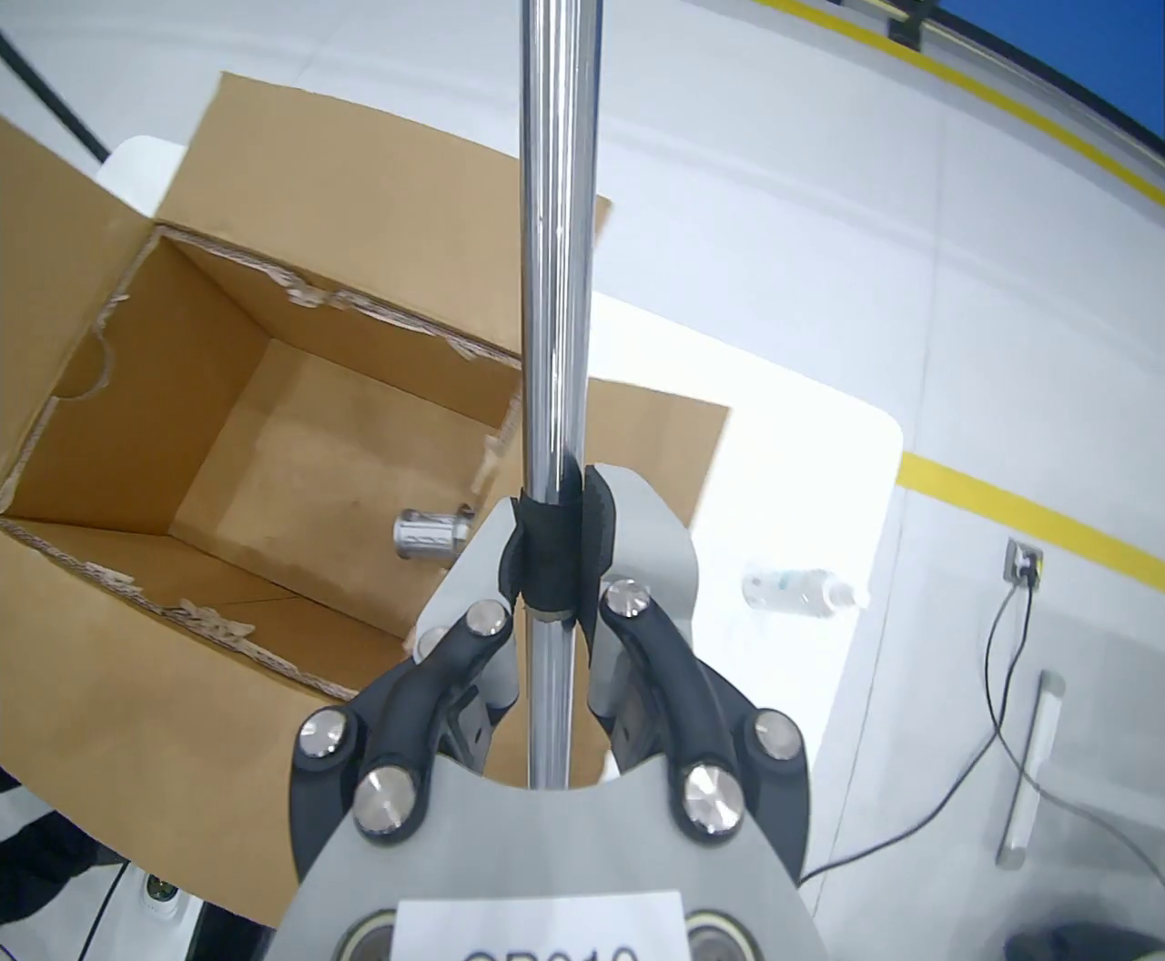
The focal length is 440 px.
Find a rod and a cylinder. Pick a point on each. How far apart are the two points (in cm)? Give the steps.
Rod: pixel (556, 227), depth ≈ 9.2 cm
Cylinder: pixel (424, 532), depth ≈ 36.4 cm
Offset across the image ≈ 15.1 cm
Depth offset = 36.4 - 9.2 = 27.2 cm
Total distance = sqrt(offset across the image^2 + depth offset^2) = sqrt(15.1^2 + 27.2^2) = 31.1 cm
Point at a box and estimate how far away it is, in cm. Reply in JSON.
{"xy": [126, 429], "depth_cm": 32.0}
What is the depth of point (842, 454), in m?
0.46
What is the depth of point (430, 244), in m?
0.29
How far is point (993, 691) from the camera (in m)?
1.01
